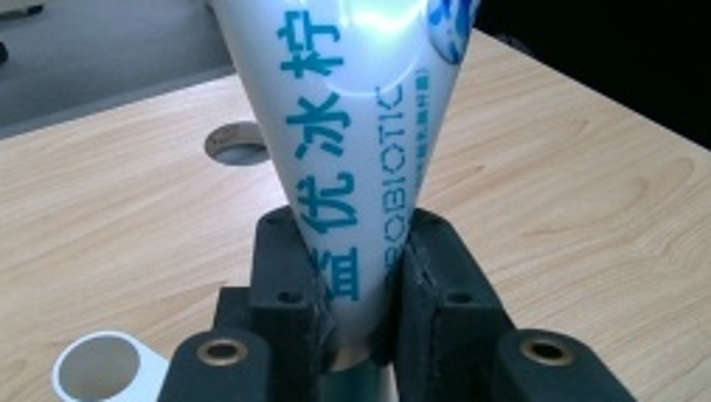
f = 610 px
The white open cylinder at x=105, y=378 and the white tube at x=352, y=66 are 4 inches apart.
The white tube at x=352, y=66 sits 3 inches from the camera.
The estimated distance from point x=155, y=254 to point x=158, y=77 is 56 inches.
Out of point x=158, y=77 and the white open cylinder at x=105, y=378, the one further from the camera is point x=158, y=77.
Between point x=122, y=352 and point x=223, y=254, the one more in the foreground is point x=122, y=352.
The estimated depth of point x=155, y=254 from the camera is 12 inches.
